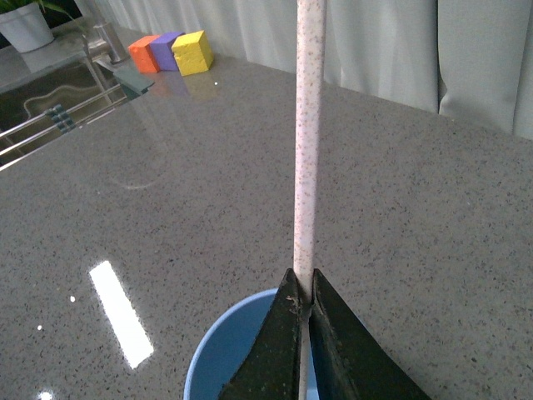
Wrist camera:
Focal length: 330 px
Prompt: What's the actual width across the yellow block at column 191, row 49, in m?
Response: 0.074 meters

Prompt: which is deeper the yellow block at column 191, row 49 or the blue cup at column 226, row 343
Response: The yellow block

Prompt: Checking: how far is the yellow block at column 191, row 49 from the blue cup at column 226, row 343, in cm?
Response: 66.5 centimeters

